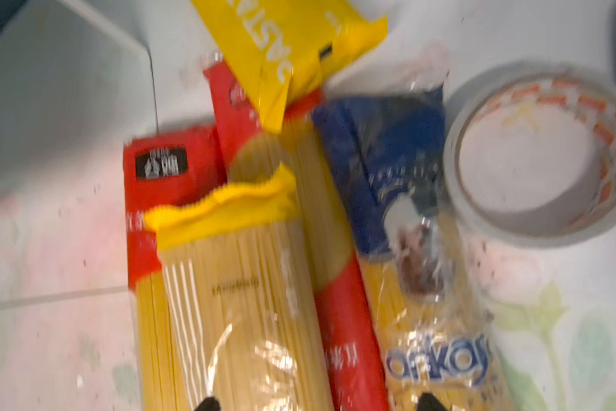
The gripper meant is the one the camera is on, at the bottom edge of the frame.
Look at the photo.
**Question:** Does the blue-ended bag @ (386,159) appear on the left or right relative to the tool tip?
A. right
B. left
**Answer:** A.

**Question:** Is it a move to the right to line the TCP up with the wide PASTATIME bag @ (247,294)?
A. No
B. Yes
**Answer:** A.

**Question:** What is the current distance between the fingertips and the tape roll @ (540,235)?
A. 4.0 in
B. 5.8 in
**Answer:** B.

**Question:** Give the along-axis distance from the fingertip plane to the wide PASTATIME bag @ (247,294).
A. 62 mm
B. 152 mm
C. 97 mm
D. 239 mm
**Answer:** A.

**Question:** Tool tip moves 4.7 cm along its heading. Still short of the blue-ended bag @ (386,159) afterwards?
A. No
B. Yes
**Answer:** B.

